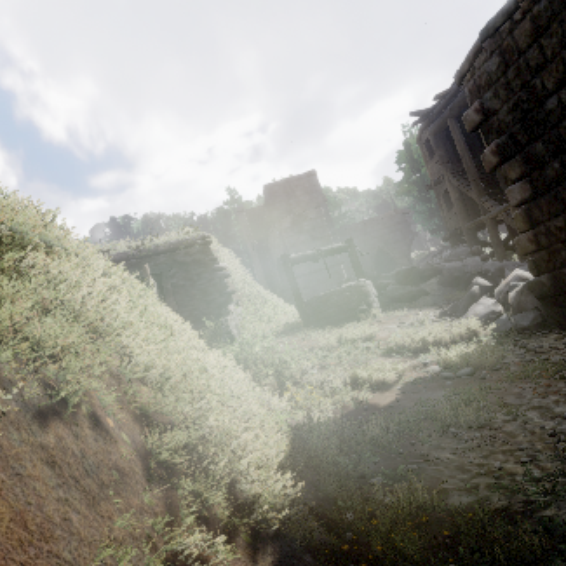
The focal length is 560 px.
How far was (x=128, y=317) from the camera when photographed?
4.10m

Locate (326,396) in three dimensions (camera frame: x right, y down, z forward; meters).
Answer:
(0.55, 1.41, 7.26)

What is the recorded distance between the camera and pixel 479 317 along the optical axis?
993 centimetres

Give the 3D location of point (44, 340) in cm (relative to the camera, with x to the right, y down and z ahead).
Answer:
(-128, 30, 300)

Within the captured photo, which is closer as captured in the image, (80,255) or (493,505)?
(493,505)

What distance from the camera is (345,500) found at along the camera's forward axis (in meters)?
4.40

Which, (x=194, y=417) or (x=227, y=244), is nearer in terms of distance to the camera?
(x=194, y=417)

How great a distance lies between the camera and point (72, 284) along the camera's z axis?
3.53m

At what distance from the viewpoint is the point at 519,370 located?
24.0 feet

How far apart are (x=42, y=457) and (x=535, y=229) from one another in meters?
9.29

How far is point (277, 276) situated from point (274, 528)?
34.4 m

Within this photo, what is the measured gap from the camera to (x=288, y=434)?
499 centimetres

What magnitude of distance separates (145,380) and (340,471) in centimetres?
224

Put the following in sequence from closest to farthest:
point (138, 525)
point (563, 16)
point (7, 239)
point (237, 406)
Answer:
point (138, 525) → point (7, 239) → point (237, 406) → point (563, 16)

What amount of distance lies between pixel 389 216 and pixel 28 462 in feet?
134

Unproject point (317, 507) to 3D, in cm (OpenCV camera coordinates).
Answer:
(25, 162, 423)

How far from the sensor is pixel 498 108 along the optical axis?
9582 mm

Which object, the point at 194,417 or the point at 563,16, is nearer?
the point at 194,417

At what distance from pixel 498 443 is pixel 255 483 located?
2.76m

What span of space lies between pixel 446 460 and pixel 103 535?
342 cm

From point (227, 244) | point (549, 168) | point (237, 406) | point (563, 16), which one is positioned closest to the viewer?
point (237, 406)

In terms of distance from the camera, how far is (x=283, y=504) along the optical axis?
141 inches

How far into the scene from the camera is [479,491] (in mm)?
4407
